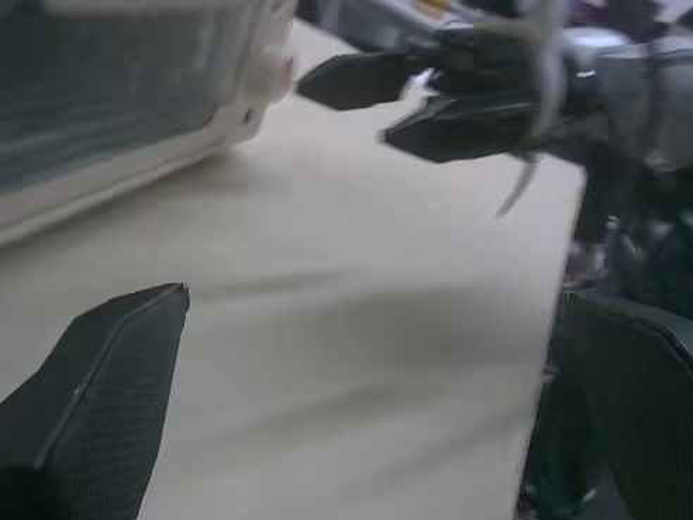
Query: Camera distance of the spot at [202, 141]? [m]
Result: Around 0.339 m.
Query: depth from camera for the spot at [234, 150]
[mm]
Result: About 391 mm from the camera.
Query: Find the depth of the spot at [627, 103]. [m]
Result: I'd estimate 0.317 m.
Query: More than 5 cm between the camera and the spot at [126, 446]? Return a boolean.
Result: true
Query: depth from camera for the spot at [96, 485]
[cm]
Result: Somewhere near 6.4 cm.
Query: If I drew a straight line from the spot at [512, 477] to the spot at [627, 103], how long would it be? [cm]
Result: I'd say 21.6 cm.
